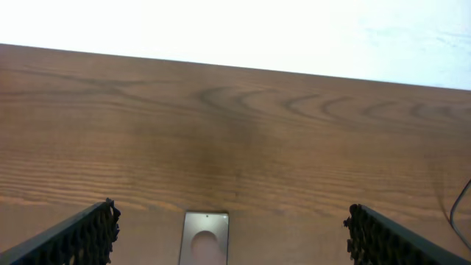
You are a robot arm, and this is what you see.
Relative to the gripper's fingertips, the phone is positioned 5 cm left, 26 cm down and 21 cm forward.
